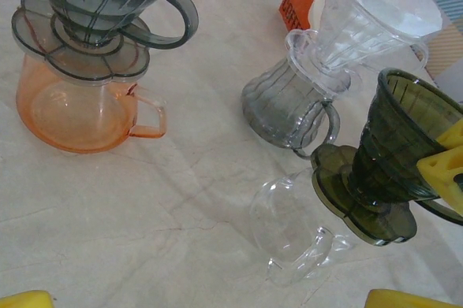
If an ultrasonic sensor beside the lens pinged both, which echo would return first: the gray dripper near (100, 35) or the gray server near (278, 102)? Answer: The gray dripper.
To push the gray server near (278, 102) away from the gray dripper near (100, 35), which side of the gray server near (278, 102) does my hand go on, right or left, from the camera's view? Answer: Left.
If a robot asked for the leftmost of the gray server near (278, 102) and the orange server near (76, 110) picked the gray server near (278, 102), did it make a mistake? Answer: Yes.
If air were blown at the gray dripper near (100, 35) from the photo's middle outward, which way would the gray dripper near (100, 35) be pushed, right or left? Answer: Left.
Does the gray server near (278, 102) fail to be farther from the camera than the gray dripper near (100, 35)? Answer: No.
